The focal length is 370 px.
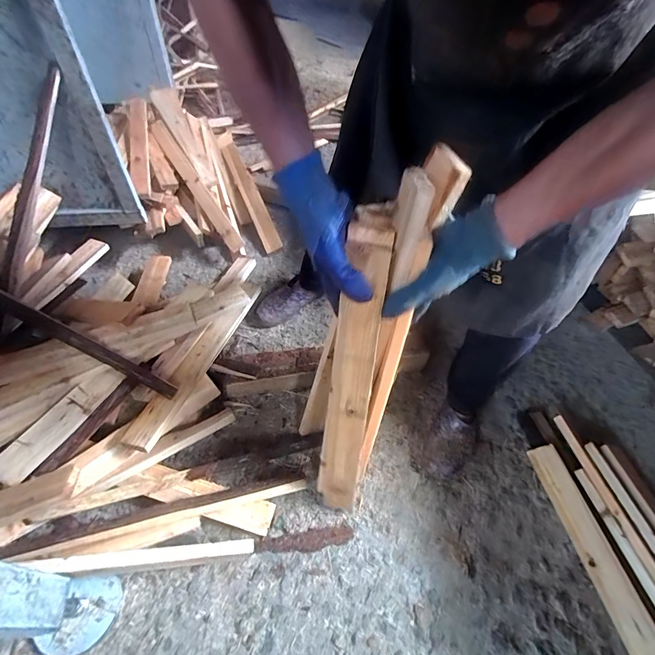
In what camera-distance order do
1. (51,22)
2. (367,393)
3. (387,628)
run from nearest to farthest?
(367,393) < (387,628) < (51,22)

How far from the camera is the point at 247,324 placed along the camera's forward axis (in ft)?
3.01

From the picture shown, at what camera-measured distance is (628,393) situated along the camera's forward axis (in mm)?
864

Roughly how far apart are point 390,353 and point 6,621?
504mm

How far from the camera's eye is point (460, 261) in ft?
1.27

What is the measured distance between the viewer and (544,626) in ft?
1.91

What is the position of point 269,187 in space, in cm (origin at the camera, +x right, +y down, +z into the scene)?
(-19.1, -45.8, 121.7)

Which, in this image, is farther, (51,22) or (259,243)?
(259,243)

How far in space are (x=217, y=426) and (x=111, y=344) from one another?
0.785ft

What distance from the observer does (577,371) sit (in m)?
0.91

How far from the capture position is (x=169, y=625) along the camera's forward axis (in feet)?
1.79

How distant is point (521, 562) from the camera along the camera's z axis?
0.65 metres

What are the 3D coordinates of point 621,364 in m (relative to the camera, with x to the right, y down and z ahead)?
(0.714, 0.090, 0.903)

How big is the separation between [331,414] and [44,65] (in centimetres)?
80.1

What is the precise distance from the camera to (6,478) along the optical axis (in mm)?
546

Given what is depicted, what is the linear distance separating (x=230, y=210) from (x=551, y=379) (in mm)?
990

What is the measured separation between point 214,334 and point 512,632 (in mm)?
738

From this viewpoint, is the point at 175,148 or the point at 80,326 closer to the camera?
the point at 80,326

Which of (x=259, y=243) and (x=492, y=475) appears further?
(x=259, y=243)

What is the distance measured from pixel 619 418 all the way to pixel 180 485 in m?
0.93

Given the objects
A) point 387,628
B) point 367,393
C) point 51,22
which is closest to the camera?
point 367,393

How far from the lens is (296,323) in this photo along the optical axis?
941 mm

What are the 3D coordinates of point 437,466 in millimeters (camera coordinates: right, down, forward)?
(210, 266, 711)
